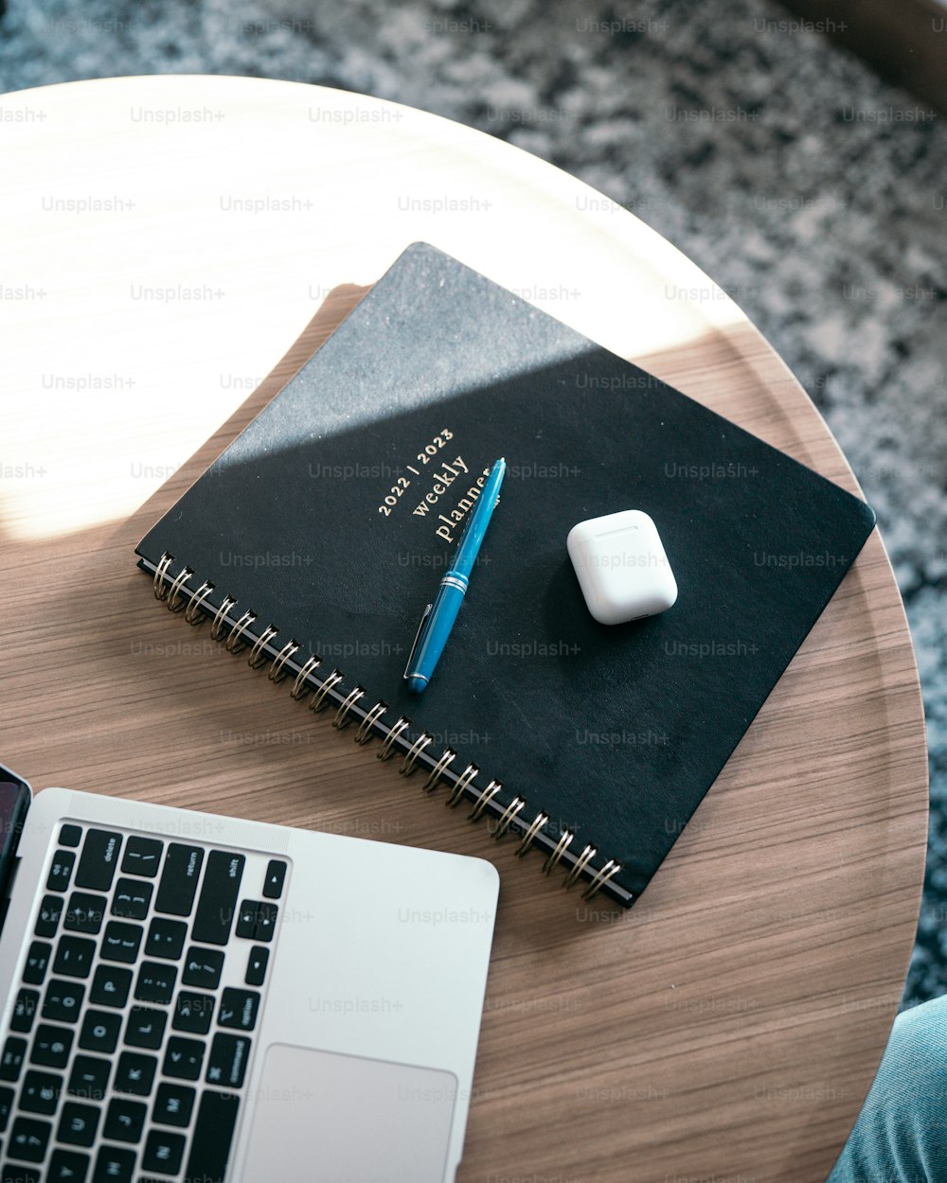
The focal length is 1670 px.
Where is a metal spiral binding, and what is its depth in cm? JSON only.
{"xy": [372, 725], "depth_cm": 77.7}
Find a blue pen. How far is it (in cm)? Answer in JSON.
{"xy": [453, 587], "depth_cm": 78.7}
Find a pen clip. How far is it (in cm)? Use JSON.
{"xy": [417, 640], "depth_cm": 78.5}
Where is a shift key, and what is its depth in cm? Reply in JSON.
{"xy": [218, 898], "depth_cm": 73.6}
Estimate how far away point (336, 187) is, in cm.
90.2
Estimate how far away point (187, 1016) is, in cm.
71.8
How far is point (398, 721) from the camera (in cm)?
77.5
